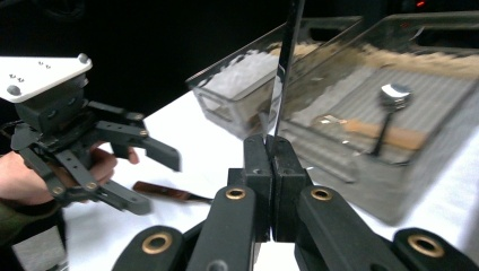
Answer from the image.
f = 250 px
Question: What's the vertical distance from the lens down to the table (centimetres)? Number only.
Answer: 21.2

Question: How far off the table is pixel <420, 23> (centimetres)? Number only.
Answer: 6.6

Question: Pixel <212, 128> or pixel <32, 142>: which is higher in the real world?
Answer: pixel <32, 142>

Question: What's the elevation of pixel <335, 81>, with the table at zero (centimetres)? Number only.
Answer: 3.8

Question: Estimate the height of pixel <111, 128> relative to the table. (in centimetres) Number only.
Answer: 12.4

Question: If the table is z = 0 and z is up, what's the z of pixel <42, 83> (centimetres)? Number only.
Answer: 18.5

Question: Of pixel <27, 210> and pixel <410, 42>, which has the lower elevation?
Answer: pixel <410, 42>

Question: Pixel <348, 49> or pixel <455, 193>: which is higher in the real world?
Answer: pixel <348, 49>

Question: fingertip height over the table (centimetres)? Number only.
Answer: 14.0

